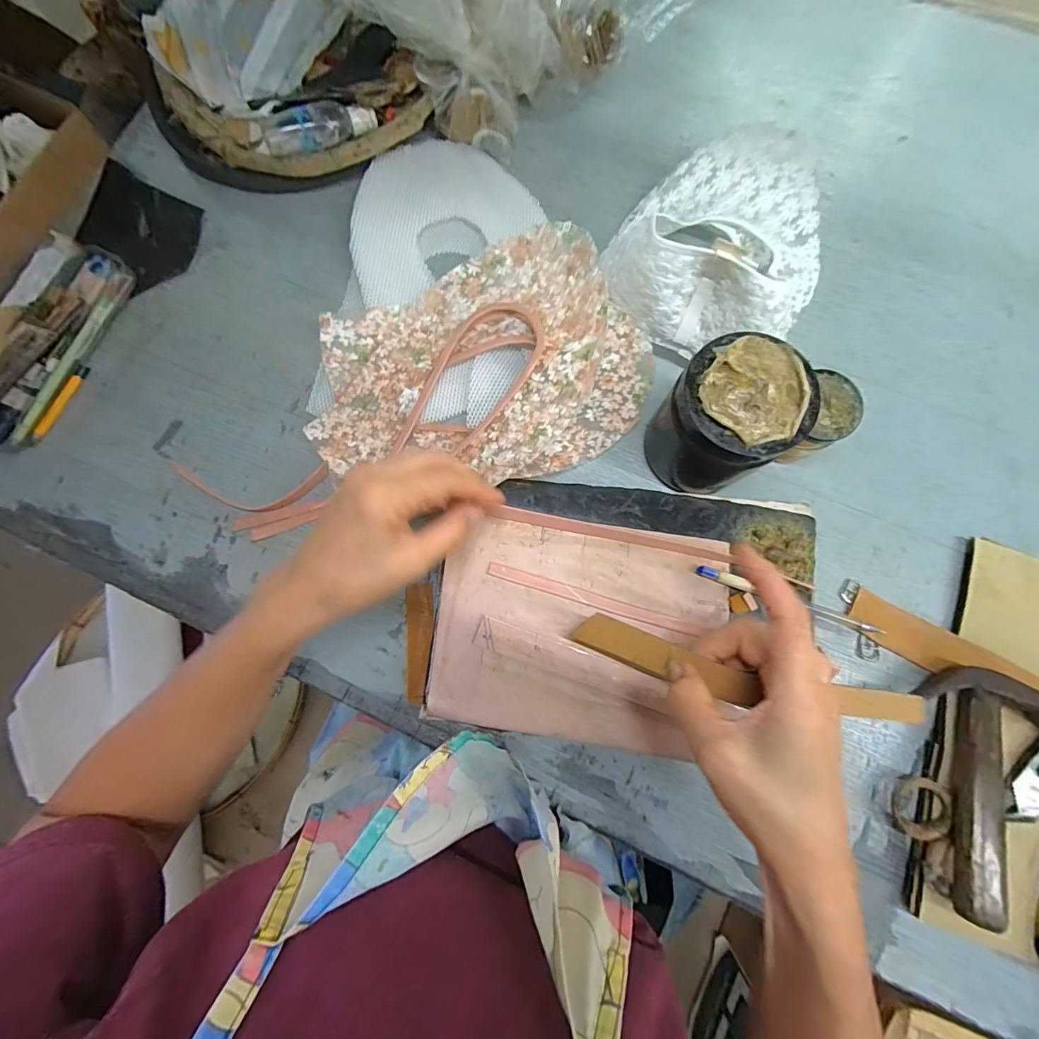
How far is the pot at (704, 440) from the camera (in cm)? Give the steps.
Edge pixels: (650, 419), (816, 419)
True size ≈ 13.2 cm
Size in pixels = 816 − 650 = 166 px
Focal length ≈ 440 px
Depth = focal length × true size ÷ size in pixels = 440 × 13.2 ÷ 166 = 35.0 cm
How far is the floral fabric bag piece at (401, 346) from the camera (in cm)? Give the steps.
Edge pixels: (321, 353), (652, 353)
True size ≈ 30.8 cm
Size in pixels = 652 − 321 = 331 px
Depth = focal length × true size ÷ size in pixels = 440 × 30.8 ÷ 331 = 40.9 cm
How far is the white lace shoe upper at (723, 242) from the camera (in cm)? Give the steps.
Edge pixels: (711, 142), (710, 341)
True size ≈ 17.7 cm
Size in pixels = √((711 − 710)² + (341 − 142)²) = 199 px
Depth = focal length × true size ÷ size in pixels = 440 × 17.7 ÷ 199 = 39.1 cm
